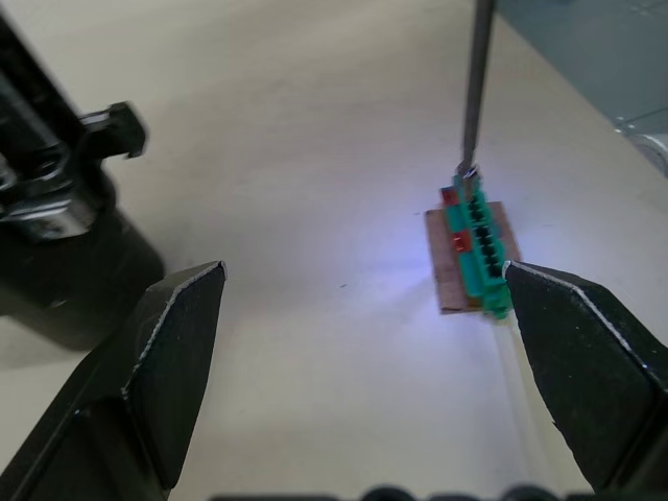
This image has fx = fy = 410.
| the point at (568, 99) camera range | 0.164 m |
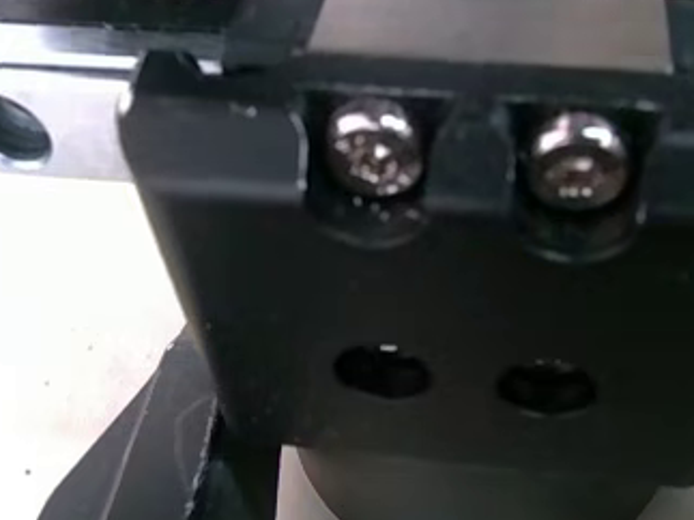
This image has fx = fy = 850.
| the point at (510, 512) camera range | 0.074 m |
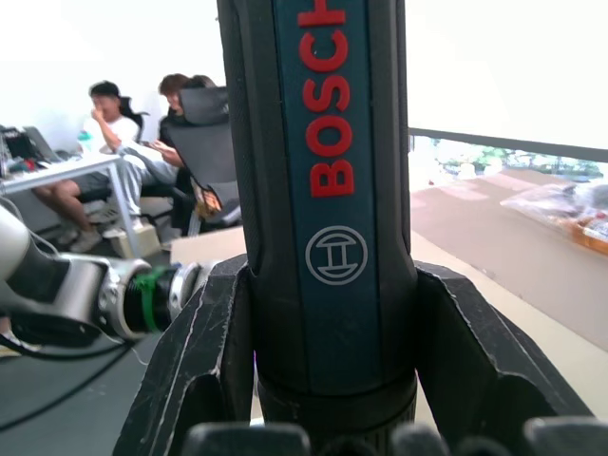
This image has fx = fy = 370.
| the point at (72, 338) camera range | 0.308 m |
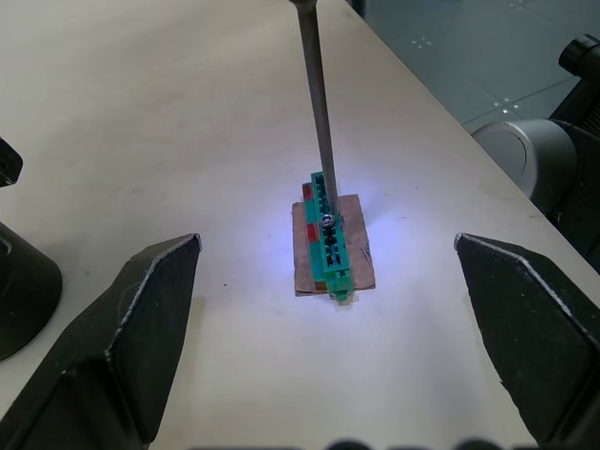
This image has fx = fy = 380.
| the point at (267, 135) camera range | 0.173 m |
